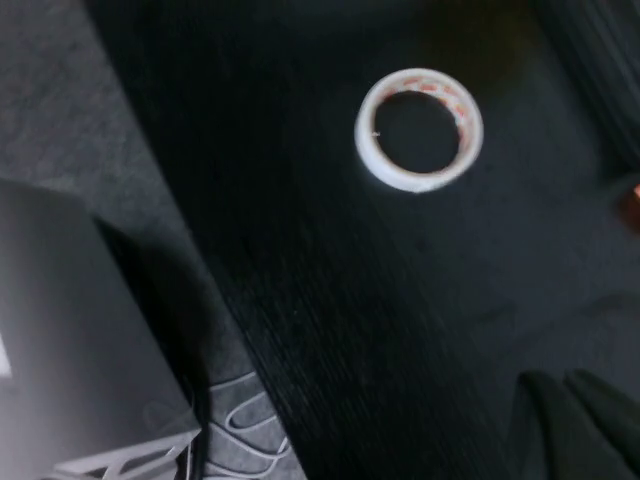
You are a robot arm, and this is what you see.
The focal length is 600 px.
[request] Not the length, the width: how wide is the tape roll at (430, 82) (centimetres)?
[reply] 9.6 centimetres.
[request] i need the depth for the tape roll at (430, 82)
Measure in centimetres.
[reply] 48.0 centimetres.
